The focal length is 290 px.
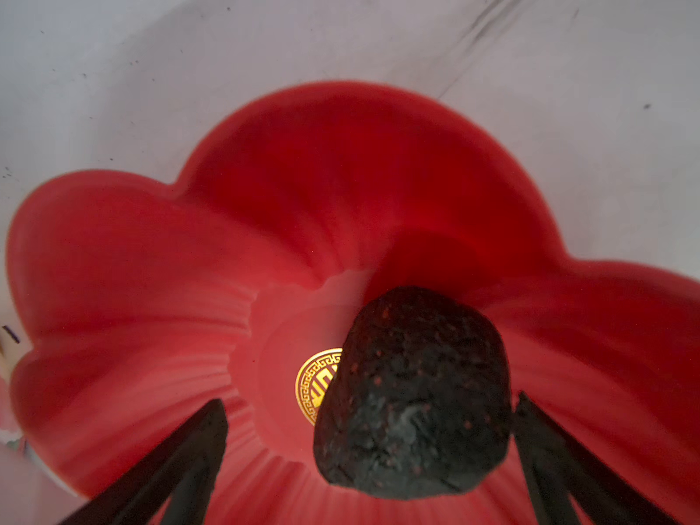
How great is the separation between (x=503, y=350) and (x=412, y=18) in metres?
0.10

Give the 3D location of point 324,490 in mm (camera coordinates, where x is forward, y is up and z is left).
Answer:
(180, -126, 14)

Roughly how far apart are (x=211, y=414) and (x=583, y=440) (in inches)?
4.76

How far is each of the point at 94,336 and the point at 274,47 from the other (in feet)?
0.38

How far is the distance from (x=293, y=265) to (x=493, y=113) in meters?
0.09

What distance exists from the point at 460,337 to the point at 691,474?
6.6 cm

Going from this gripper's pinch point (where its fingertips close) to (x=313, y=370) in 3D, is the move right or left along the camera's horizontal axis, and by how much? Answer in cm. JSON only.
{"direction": "left", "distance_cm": 2.5}

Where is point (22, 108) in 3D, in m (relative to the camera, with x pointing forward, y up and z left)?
(0.132, 0.061, 0.139)

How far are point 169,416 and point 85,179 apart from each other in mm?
119

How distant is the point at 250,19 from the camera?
9.8cm

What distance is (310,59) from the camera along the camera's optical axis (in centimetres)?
9.8

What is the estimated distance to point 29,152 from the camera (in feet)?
0.46

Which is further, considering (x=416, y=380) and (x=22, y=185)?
(x=22, y=185)

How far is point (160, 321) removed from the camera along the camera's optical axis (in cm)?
12.5

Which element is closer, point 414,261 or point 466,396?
point 466,396

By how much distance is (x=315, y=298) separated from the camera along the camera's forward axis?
130 millimetres

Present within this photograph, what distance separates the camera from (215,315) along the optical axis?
5.30 inches

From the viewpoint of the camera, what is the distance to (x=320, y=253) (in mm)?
111

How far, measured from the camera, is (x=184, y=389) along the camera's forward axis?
5.92 inches

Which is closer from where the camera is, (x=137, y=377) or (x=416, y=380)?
(x=416, y=380)

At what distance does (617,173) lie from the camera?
0.09 metres

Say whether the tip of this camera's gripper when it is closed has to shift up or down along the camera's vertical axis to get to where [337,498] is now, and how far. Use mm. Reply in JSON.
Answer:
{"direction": "down", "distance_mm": 83}

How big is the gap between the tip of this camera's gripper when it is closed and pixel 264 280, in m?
0.07

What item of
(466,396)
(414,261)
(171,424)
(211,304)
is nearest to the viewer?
(466,396)

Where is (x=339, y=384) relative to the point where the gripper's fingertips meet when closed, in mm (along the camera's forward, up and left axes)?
(1, 10, 10)

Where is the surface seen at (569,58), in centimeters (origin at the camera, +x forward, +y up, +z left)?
(8.1, 5.6, -6.5)

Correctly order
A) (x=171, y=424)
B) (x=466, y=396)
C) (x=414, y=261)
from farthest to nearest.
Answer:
(x=171, y=424) → (x=414, y=261) → (x=466, y=396)
